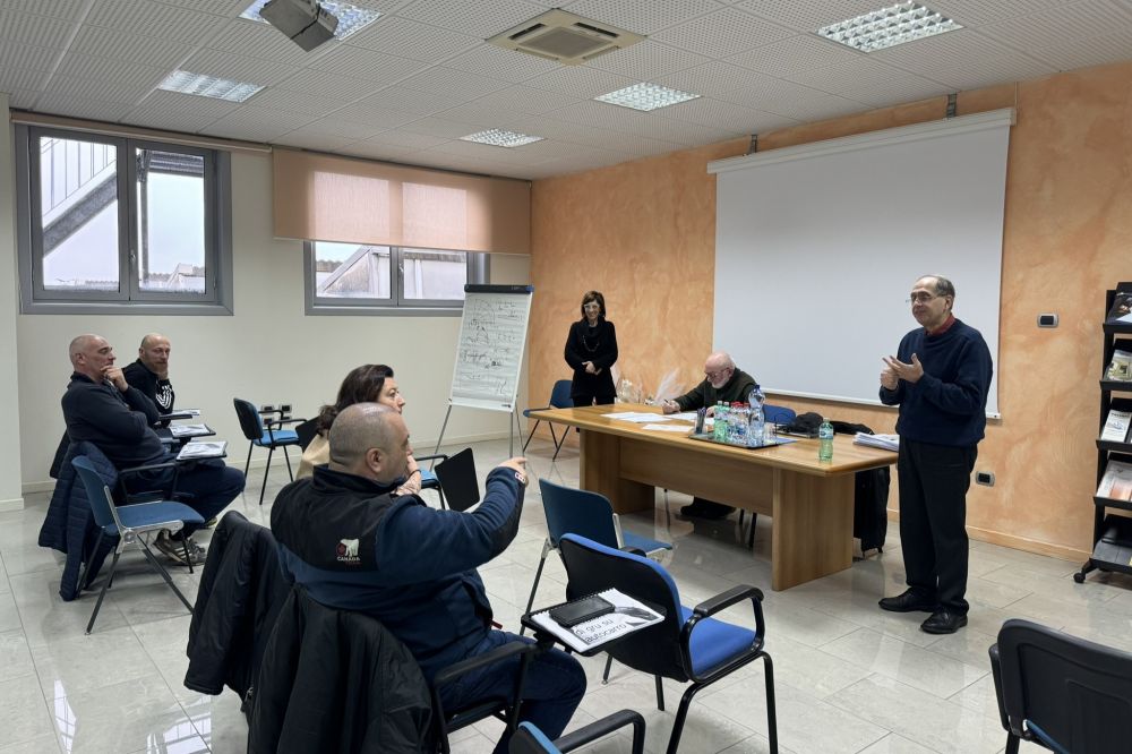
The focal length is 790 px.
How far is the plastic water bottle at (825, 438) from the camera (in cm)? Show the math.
Edges: (826, 419), (826, 462)
Actual size ~ 20.5 cm
Size in the image = 462 - 419 = 43 px
Depth = focal length * actual size / size in the image = 790 * 20.5 / 43 = 376.6 cm
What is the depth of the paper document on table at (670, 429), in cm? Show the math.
Edges: (643, 426), (692, 430)
Actual size ~ 28.9 cm
Size in the image = sqrt((692 - 643)**2 + (430 - 426)**2) = 49 px
Depth = focal length * actual size / size in the image = 790 * 28.9 / 49 = 465.9 cm
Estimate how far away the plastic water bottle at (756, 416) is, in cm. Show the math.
Edges: (756, 386), (756, 446)
Actual size ~ 31.2 cm
Size in the image = 446 - 386 = 60 px
Depth = focal length * actual size / size in the image = 790 * 31.2 / 60 = 410.8 cm
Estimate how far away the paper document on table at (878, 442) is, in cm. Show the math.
Edges: (853, 439), (899, 443)
Actual size ~ 24.1 cm
Size in the image = sqrt((899 - 853)**2 + (443 - 439)**2) = 46 px
Depth = focal length * actual size / size in the image = 790 * 24.1 / 46 = 413.9 cm
